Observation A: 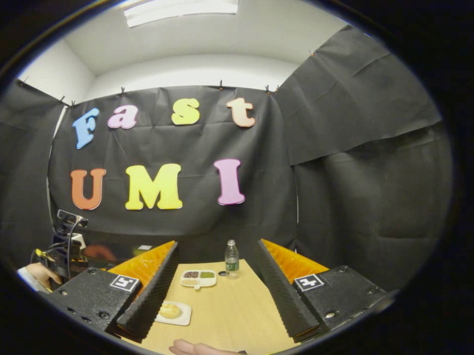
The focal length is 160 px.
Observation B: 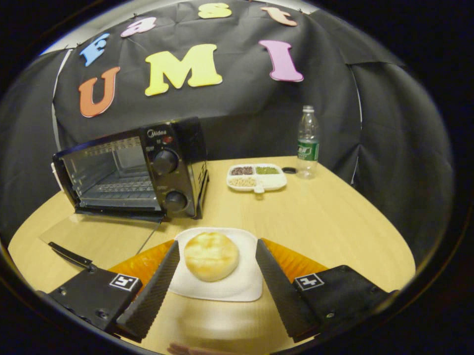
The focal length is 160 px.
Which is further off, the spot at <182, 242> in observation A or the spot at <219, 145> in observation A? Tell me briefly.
That's the spot at <219, 145> in observation A.
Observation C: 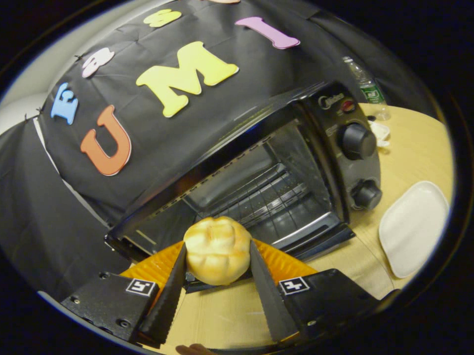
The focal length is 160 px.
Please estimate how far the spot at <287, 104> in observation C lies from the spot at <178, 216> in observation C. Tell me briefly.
Somewhere around 0.293 m.
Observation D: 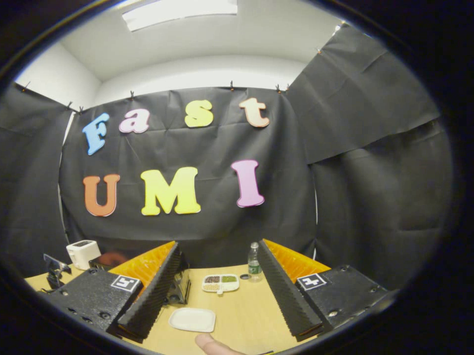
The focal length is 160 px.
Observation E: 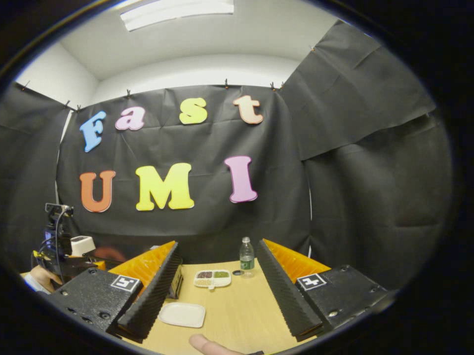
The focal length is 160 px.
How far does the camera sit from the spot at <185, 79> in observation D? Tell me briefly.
Approximately 1.092 m.
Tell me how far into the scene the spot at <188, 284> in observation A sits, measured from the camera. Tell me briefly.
Roughly 0.506 m from the viewpoint.
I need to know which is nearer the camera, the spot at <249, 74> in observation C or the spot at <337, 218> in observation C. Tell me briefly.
Should be the spot at <337, 218> in observation C.
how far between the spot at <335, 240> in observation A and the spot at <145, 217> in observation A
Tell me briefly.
About 1.055 m.
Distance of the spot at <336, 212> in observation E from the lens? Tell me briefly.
Close to 0.698 m.
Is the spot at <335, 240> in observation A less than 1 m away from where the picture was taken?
yes
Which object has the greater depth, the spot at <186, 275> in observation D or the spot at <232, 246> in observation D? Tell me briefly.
I'd go with the spot at <232, 246> in observation D.
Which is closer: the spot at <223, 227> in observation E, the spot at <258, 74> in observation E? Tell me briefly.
Pretty sure it's the spot at <223, 227> in observation E.
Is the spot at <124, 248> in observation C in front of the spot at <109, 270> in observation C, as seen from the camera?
yes
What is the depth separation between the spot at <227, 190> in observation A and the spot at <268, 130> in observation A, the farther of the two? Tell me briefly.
Around 0.161 m, I think.
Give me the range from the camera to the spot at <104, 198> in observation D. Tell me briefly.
Maybe 0.740 m.
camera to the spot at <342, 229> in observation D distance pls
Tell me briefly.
0.668 m or so.
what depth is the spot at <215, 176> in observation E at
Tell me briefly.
Looks like 0.934 m.
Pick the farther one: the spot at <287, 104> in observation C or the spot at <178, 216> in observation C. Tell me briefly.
The spot at <178, 216> in observation C lies farther out.
